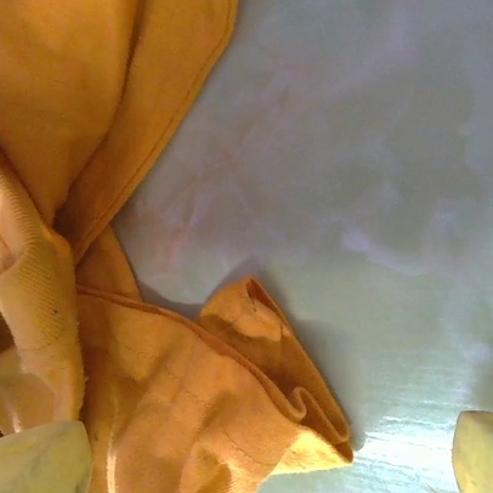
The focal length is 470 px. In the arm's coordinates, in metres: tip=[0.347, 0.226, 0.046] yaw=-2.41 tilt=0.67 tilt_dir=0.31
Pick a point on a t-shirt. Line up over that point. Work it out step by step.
T-shirt: at (224, 412)
Where the gripper would land: (344, 379)
Gap right in the image ≈ -0.026 m
Gap up in the image ≈ -0.009 m
Image right, in the arm's axes = (cos(yaw), sin(yaw)) = (cos(-2.41), sin(-2.41)) = (-0.744, -0.668)
Image up, in the arm's axes = (-sin(yaw), cos(yaw)) = (0.668, -0.744)
Move = gap right · image right + gap up · image up = -0.026 · (-0.744, -0.668) + (-0.009) · (0.668, -0.744) = (0.013, 0.024) m
New position = tip + move = (0.347, 0.226) + (0.013, 0.024) = (0.360, 0.250) m
Length of the move = √(0.013² + 0.024²) = 0.027 m
Lined up already (within 0.02 m)? 0.027 ≥ 0.02, so no
